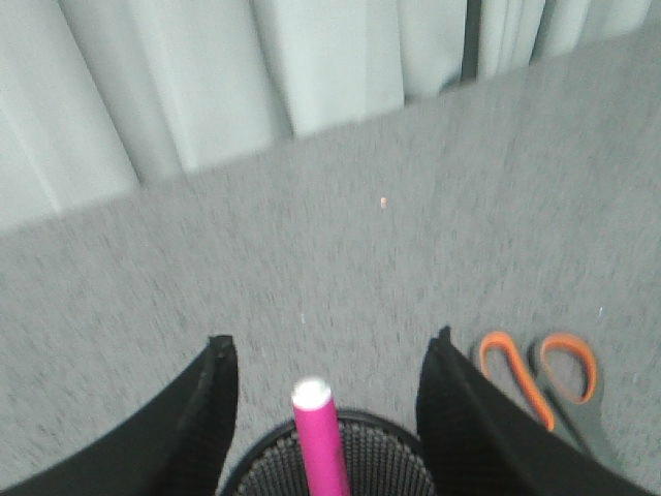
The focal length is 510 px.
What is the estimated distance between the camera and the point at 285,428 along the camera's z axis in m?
0.198

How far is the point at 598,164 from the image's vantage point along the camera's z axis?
0.467m

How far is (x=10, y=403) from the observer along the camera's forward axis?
1.010 ft

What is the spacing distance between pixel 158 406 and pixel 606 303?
1.147 ft

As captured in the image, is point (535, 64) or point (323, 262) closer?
point (323, 262)

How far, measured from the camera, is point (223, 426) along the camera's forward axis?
0.323 ft

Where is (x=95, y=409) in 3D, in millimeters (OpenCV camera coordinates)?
(-140, 108, 304)

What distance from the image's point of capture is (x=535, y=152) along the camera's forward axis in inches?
18.99

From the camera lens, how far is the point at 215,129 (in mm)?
455

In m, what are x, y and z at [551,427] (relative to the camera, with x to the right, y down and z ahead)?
(0.120, 0.109, 0.280)

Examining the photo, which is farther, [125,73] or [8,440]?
[125,73]

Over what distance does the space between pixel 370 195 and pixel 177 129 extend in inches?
6.92

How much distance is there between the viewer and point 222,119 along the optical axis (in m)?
0.454

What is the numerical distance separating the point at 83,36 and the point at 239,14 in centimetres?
11.8

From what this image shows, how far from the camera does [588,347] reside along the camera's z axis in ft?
1.033

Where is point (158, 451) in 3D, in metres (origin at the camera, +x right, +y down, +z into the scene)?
(-0.023, 0.030, 0.068)

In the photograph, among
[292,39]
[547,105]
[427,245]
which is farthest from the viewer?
[547,105]

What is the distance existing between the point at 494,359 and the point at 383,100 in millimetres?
296

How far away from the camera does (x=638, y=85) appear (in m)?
0.568

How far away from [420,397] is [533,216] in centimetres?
34.3

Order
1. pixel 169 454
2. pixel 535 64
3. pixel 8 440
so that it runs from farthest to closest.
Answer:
pixel 535 64
pixel 8 440
pixel 169 454

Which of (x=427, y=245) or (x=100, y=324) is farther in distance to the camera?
(x=427, y=245)

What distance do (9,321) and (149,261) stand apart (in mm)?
97
